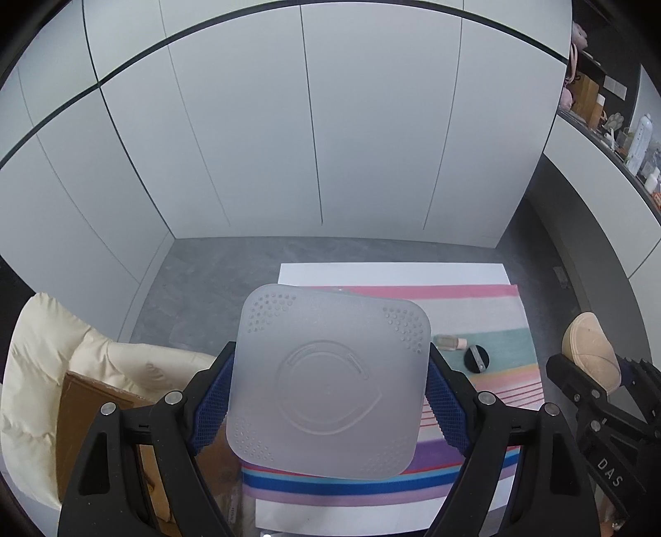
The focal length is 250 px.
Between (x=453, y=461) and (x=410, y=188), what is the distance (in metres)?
0.922

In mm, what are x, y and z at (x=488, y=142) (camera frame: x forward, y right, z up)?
(693, 582, 500)

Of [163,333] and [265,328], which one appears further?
[163,333]

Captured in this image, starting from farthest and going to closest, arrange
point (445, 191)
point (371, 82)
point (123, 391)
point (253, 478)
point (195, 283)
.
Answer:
point (195, 283) > point (445, 191) > point (371, 82) > point (253, 478) > point (123, 391)

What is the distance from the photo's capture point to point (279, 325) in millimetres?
100

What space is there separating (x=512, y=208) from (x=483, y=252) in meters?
0.288

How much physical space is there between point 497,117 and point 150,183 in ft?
4.972

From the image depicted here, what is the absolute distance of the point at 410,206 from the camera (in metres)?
1.010

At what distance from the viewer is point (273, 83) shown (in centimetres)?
62.6

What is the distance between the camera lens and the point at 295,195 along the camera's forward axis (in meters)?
1.021

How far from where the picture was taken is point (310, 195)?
101.8cm

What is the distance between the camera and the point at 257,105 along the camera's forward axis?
2.267 ft

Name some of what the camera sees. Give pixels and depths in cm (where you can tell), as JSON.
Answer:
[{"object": "cream cushion", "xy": [62, 355]}, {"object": "striped cloth", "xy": [496, 331], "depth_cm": 43.8}, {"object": "small clear bottle", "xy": [448, 342]}, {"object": "frosted translucent square container", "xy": [331, 384], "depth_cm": 9.4}, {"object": "cluttered shelf", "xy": [632, 140]}, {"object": "black round disc", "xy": [478, 359], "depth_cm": 39.6}]

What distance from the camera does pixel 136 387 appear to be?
0.402 meters

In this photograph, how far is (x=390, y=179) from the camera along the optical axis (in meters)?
0.909

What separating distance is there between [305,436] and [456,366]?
0.415 meters

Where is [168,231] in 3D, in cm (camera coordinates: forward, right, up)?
(124.0, -92.4, 27.3)

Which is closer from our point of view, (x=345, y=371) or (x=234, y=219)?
(x=345, y=371)
